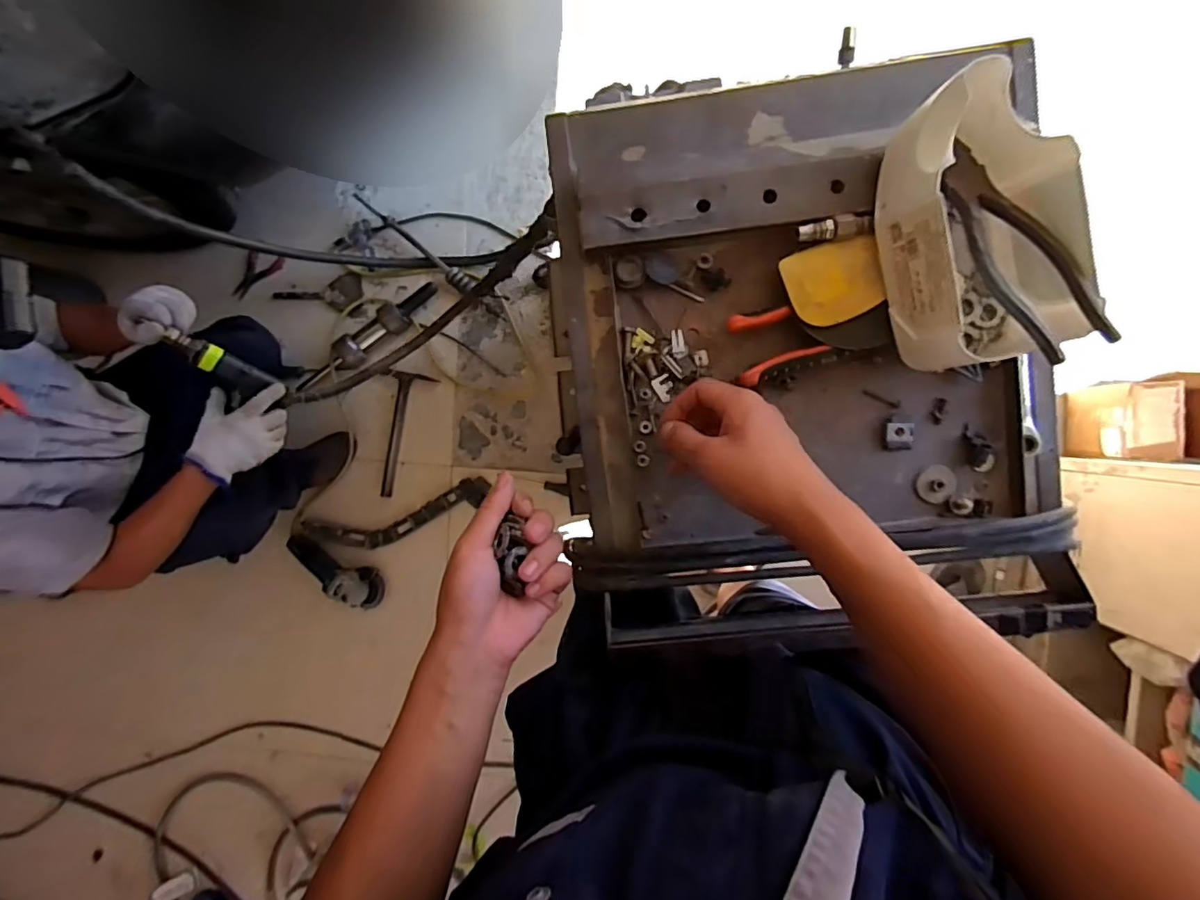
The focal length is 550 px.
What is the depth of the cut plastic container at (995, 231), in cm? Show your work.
Edge pixels: (985, 55), (1053, 364)
Real size ≈ 21.1 cm
Apparent size = sqrt((1053 - 985)^2 + (364 - 55)^2) = 316 px
Distance from the camera = focal length * real size / apparent size = 550 * 21.1 / 316 = 36.7 cm
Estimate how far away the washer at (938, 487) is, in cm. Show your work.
Edge pixels: (914, 485), (957, 485)
Real size ≈ 3.5 cm
Apparent size = 957 - 914 = 43 px
Distance from the camera = focal length * real size / apparent size = 550 * 3.5 / 43 = 44.8 cm
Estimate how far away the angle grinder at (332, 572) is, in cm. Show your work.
Edge pixels: (286, 547), (385, 592)
Real size ≈ 26.2 cm
Apparent size = sqrt((385 - 286)^2 + (592 - 547)^2) = 109 px
Distance from the camera = focal length * real size / apparent size = 550 * 26.2 / 109 = 132.2 cm
